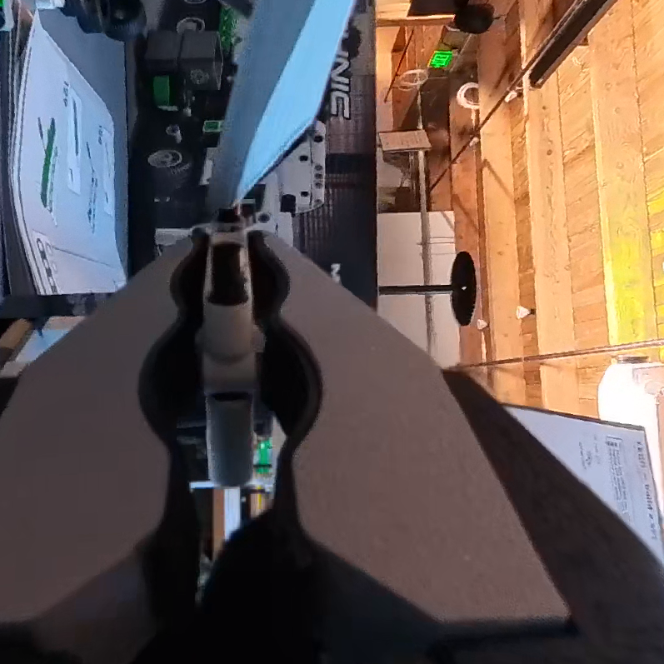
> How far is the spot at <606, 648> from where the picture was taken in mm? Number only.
67
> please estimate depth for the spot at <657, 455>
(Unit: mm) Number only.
3311
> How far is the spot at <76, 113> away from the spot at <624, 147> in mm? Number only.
5407
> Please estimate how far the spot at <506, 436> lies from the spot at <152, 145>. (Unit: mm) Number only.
466
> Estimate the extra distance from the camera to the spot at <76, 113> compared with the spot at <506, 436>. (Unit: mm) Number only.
253
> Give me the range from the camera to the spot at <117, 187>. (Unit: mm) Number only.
448
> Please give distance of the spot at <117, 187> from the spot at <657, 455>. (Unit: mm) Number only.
3339
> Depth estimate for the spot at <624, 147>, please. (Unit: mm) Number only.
5135
